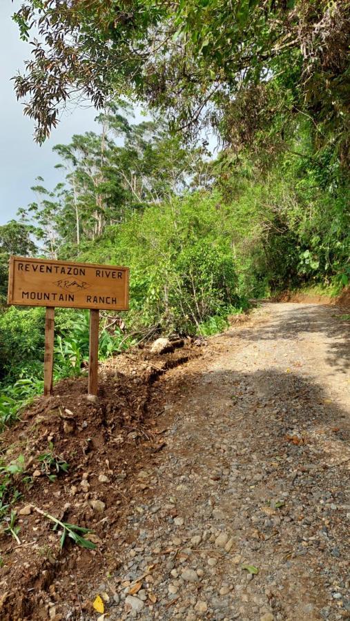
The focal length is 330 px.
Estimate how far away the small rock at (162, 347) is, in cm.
536.3
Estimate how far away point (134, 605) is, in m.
1.50
